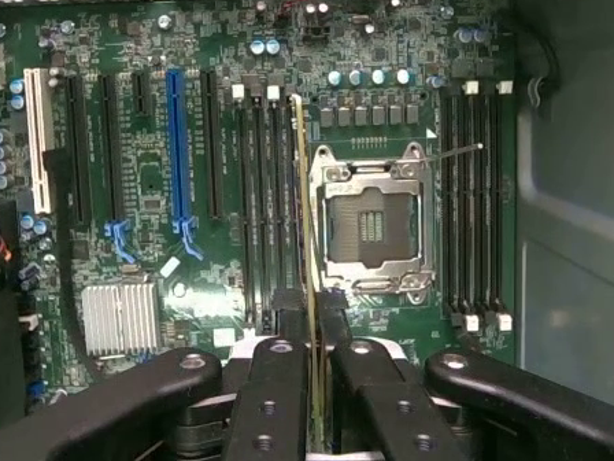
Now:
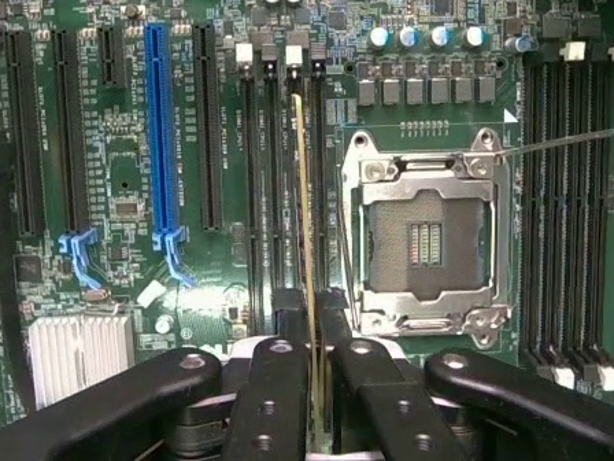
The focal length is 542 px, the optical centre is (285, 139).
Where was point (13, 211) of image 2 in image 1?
[68, 207]
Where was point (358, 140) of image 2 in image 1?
[321, 152]
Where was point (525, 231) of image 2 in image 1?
[444, 216]
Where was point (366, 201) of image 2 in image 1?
[327, 195]
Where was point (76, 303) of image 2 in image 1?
[114, 275]
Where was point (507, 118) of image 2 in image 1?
[429, 135]
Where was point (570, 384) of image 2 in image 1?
[476, 326]
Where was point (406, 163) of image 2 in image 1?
[356, 168]
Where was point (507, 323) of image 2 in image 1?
[433, 284]
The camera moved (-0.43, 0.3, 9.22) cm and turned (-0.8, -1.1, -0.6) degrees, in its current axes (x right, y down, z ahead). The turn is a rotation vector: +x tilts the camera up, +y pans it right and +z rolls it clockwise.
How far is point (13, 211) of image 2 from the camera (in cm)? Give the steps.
Same point in image 1: (68, 207)
Lens distortion: small
Corrected for the turn = (68, 207) rotated by (0.8, 1.1, 0.6) degrees = (80, 197)
Parallax in x = 80 - 13 = 67 px
Pixels from centre = 80 - 285 = -205 px
Depth = (focal length * move right - pixels from centre * move ahead) / parallax = (542 * (-0.43) - (-205) * 9.22) / 67 = (-233.06 - (-1890.1)) / 67 = 1657.04 / 67 = 24.7 cm
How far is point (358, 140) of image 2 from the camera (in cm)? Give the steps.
Same point in image 1: (321, 152)
Lens distortion: small
Corrected for the turn = (321, 152) rotated by (0.8, 1.1, 0.6) degrees = (331, 145)
Parallax in x = 331 - 358 = -27 px
Pixels from centre = 331 - 285 = 46 px
Depth = (focal length * move right - pixels from centre * move ahead) / parallax = (542 * (-0.43) - 46 * 9.22) / (-27) = (-233.06 - 424.12) / (-27) = -657.18 / (-27) = 24.3 cm
